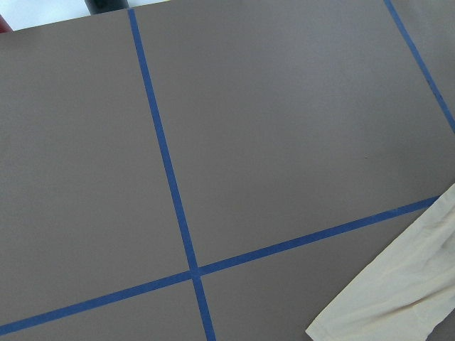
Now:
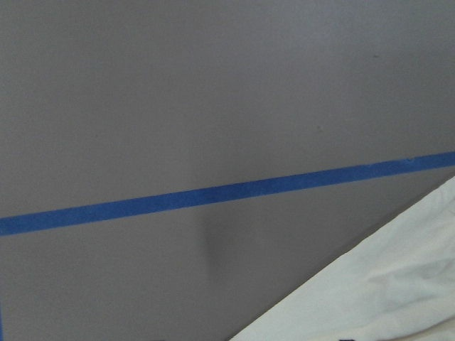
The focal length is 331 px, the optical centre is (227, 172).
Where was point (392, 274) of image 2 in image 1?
[395, 272]
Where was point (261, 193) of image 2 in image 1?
[320, 238]
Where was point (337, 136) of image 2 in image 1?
[353, 203]
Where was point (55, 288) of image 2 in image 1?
[231, 296]
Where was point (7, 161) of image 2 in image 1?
[200, 238]
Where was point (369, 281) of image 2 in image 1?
[384, 277]
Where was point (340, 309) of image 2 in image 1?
[371, 293]
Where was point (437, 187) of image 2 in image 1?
[412, 223]
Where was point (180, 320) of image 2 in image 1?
[291, 306]
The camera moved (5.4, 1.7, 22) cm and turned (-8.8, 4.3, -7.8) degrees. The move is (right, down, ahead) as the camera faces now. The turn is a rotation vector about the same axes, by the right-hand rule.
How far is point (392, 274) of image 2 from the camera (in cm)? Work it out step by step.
Same point in image 1: (395, 272)
Lens distortion: small
Corrected for the turn = (395, 272) rotated by (8.8, -4.3, 7.8) degrees = (349, 235)
Parallax in x = 349 - 392 = -43 px
Pixels from centre = 349 - 227 = 122 px
Depth = (focal length × move right - pixels from centre × move ahead) / parallax = (331 × 5.4 - 122 × 22) / (-43) = (1787.4 - 2684) / (-43) = -896.6 / (-43) = 20.9 cm
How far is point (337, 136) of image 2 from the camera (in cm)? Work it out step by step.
Same point in image 1: (353, 203)
Lens distortion: small
Corrected for the turn = (353, 203) rotated by (8.8, -4.3, 7.8) degrees = (323, 167)
Parallax in y = 167 - 136 = 31 px
Pixels from centre = 167 - 172 = -5 px
Depth = (focal length × move down - pixels from centre × move ahead) / parallax = (331 × 1.7 - (-5) × 22) / 31 = (562.7 - (-110)) / 31 = 672.7 / 31 = 21.7 cm
